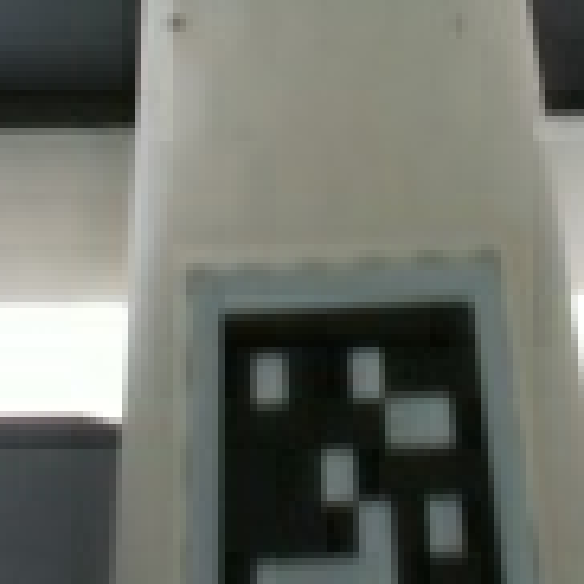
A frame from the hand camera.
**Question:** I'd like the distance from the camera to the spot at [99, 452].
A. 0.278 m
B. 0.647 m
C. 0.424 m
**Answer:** A. 0.278 m

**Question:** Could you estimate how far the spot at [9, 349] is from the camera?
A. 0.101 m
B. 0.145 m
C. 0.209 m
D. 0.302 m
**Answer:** C. 0.209 m

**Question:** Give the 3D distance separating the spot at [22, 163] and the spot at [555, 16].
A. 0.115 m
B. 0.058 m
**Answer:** A. 0.115 m

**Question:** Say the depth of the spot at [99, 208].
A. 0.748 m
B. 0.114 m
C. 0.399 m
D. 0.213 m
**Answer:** D. 0.213 m

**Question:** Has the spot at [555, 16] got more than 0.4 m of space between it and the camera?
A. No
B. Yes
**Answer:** A. No

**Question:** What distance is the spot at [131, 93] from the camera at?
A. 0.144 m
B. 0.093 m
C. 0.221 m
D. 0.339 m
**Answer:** C. 0.221 m

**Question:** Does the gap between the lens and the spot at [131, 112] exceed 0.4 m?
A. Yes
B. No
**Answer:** B. No

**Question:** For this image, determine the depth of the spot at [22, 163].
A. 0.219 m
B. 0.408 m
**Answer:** A. 0.219 m

